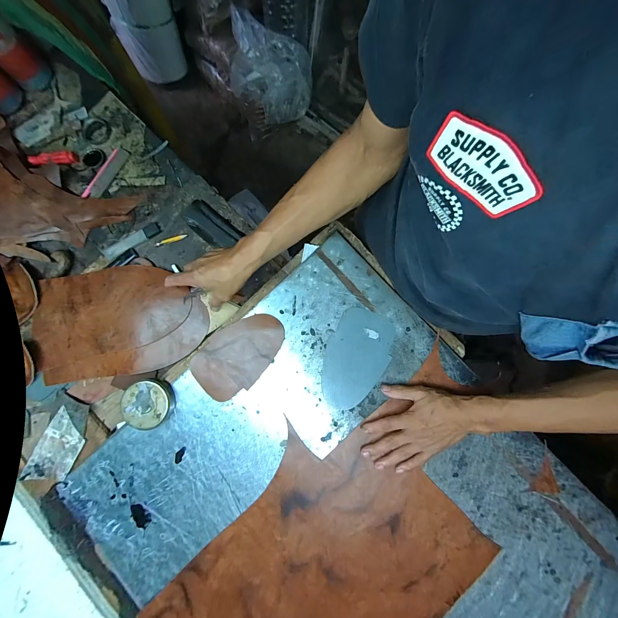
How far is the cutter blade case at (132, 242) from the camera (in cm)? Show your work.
Opposite edges: (104, 256), (159, 225)
True size across the view ≈ 11.9 cm
Size in pixels = sqrt((159 - 104)^2 + (256 - 225)^2) = 63 px
Focal length ≈ 280 px
Distance from the camera = focal length * true size / size in pixels = 280 * 11.9 / 63 = 52.9 cm
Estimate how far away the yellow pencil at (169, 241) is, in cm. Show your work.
Opposite edges: (155, 245), (187, 235)
True size across the view ≈ 6.4 cm
Size in pixels = sqrt((187 - 155)^2 + (245 - 235)^2) = 34 px
Distance from the camera = focal length * true size / size in pixels = 280 * 6.4 / 34 = 52.7 cm
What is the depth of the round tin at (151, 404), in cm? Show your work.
Opposite edges: (120, 404), (175, 404)
True size across the view ≈ 9.0 cm
Size in pixels = 175 - 120 = 55 px
Distance from the camera = focal length * true size / size in pixels = 280 * 9.0 / 55 = 45.8 cm
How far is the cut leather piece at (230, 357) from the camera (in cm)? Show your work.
Opposite edges: (274, 316), (205, 392)
True size across the view ≈ 17.3 cm
Size in pixels = sqrt((274 - 205)^2 + (392 - 316)^2) = 103 px
Distance from the camera = focal length * true size / size in pixels = 280 * 17.3 / 103 = 47.0 cm
